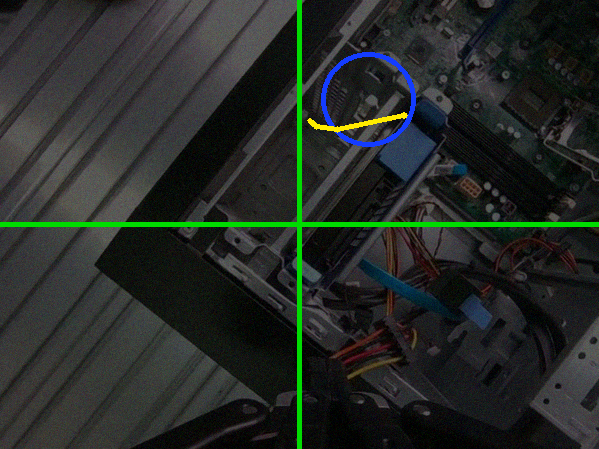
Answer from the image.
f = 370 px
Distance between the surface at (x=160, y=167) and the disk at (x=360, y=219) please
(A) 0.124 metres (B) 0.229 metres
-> (B) 0.229 metres
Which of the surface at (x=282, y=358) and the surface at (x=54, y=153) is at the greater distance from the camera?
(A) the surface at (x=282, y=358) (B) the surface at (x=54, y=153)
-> (B) the surface at (x=54, y=153)
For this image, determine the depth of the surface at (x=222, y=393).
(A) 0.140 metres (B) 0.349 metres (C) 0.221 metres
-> (B) 0.349 metres
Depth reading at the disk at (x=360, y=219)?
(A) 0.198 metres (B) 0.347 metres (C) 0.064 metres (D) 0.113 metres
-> (A) 0.198 metres
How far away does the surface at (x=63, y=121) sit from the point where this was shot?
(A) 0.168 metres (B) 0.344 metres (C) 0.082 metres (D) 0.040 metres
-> (B) 0.344 metres
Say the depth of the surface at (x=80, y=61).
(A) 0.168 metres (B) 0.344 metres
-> (B) 0.344 metres
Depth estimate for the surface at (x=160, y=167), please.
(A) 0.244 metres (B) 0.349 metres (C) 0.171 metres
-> (B) 0.349 metres
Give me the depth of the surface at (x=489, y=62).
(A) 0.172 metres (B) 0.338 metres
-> (B) 0.338 metres
